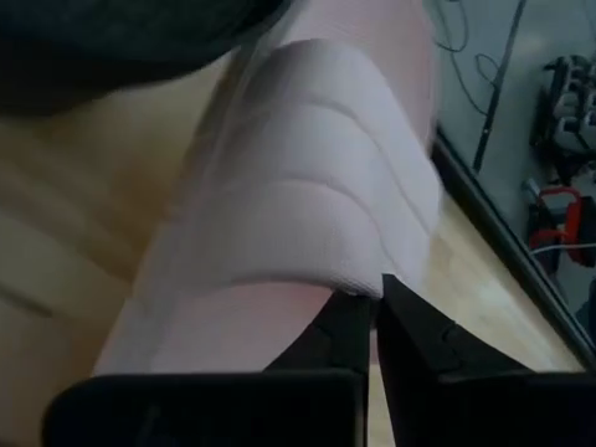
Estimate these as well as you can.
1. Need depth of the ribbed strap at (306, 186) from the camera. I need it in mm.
94 mm
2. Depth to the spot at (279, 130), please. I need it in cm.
10 cm
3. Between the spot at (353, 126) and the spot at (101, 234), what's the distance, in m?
0.11 m
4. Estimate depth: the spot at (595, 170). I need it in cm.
282 cm
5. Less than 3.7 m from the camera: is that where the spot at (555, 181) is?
Yes
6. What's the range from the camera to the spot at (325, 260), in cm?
9 cm
